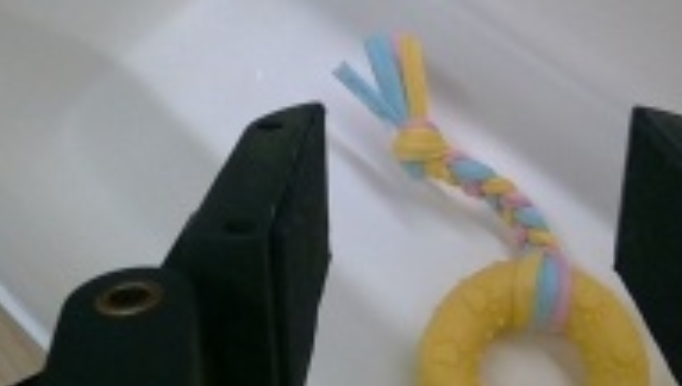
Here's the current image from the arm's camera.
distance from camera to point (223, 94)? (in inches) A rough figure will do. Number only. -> 12
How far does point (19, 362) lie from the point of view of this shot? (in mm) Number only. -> 277
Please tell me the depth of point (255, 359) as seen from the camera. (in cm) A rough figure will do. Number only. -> 8
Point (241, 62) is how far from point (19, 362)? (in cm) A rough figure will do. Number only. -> 13
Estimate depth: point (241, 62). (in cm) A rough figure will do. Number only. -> 31
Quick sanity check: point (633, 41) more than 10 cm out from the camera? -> yes
